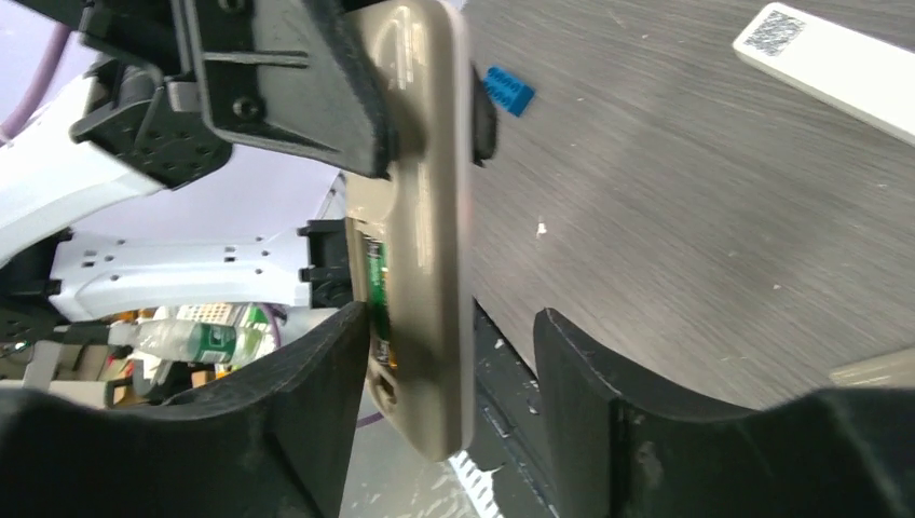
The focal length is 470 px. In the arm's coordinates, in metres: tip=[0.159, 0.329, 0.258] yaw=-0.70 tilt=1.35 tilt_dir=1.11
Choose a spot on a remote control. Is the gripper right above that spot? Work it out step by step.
Remote control: pixel (415, 216)
Going straight down, the gripper lands at: (450, 313)
Gap right in the picture: about 0.024 m, ignoring height (the point only appears left of the landing spot because of the viewpoint)
Gap up in the picture: about 0.014 m
Picture right, in the arm's axes = (cos(yaw), sin(yaw)) = (cos(-0.70), sin(-0.70)) = (0.765, -0.644)
Picture up, in the arm's axes = (-sin(yaw), cos(yaw)) = (0.644, 0.765)
Move = gap right * picture right + gap up * picture up = 0.024 * (0.765, -0.644) + 0.014 * (0.644, 0.765) = (0.027, -0.005) m
Target = tip + move = (0.159, 0.329) + (0.027, -0.005) = (0.186, 0.324) m
Distance to move = sqrt(0.027^2 + (-0.005)^2) = 0.027 m
Lined up (within 0.02 m)? 0.027 >= 0.02, so no
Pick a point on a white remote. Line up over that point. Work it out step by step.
White remote: pixel (836, 65)
Going straight down, the gripper lands at: (450, 313)
Gap right in the picture: about 0.105 m
Gap up in the picture: about 0.171 m
Picture right, in the arm's axes = (cos(yaw), sin(yaw)) = (cos(-0.70), sin(-0.70)) = (0.765, -0.644)
Picture up, in the arm's axes = (-sin(yaw), cos(yaw)) = (0.644, 0.765)
Move = gap right * picture right + gap up * picture up = 0.105 * (0.765, -0.644) + 0.171 * (0.644, 0.765) = (0.190, 0.063) m
Target = tip + move = (0.159, 0.329) + (0.190, 0.063) = (0.349, 0.392) m
Distance to move = sqrt(0.190^2 + 0.063^2) = 0.200 m
Already lined up (within 0.02 m)? 0.200 >= 0.02, so no
